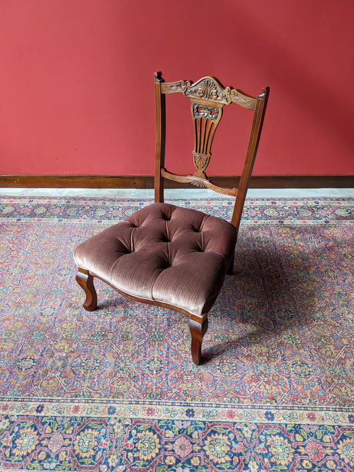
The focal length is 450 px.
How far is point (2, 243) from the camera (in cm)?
218.4
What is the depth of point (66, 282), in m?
1.958
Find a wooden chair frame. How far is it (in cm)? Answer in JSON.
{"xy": [203, 138], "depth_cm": 166.3}
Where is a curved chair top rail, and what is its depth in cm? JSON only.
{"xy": [209, 91], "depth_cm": 157.5}
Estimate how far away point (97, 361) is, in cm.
163.2
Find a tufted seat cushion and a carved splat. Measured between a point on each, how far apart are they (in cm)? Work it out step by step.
Tufted seat cushion: pixel (163, 256), depth ≈ 158.7 cm
Carved splat: pixel (203, 134), depth ≈ 165.7 cm
Gap in the image plane ≈ 46.5 cm
Depth gap = 165.7 − 158.7 = 7.0 cm
Straight-line distance = √(gap in the image plane² + depth gap²) = √(46.5² + 7.0²) = 47.0 cm
